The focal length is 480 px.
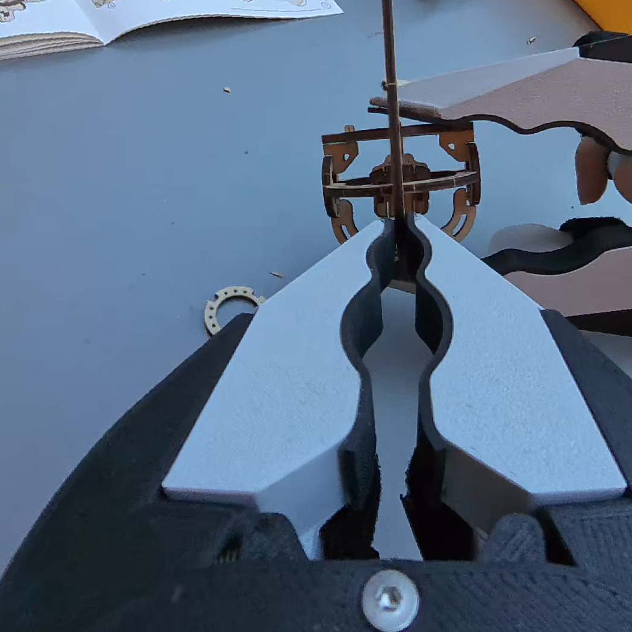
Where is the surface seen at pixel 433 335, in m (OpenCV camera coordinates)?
(0.027, 0.004, 0.102)

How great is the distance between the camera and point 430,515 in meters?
0.19

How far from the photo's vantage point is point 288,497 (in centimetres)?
7.1

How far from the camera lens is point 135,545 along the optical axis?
68 millimetres

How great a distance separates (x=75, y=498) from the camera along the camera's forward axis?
2.93 inches

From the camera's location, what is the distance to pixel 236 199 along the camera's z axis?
0.761ft

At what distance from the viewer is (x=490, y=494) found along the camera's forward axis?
0.07m

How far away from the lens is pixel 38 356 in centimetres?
19.0

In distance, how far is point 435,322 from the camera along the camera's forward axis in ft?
0.32

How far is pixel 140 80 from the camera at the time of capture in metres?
0.25
